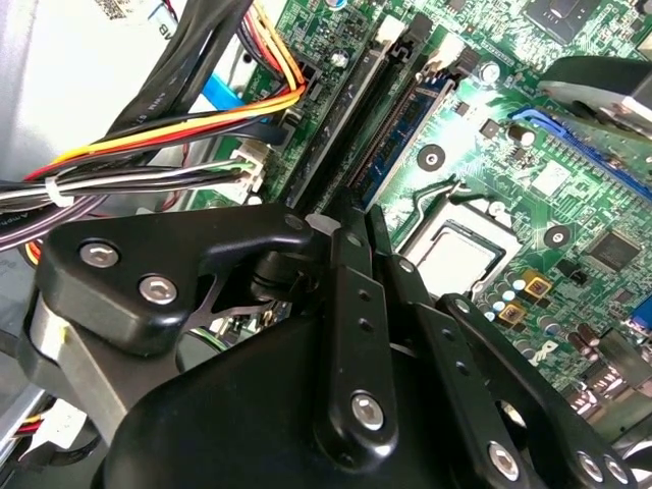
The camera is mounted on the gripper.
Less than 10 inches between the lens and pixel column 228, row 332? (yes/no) yes
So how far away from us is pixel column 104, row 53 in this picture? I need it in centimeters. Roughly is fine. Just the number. 17
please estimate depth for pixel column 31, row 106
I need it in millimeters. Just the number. 177
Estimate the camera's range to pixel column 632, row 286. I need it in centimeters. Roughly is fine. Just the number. 20
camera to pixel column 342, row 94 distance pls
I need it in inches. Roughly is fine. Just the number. 6
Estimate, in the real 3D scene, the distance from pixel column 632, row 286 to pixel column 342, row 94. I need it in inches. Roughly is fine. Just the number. 7
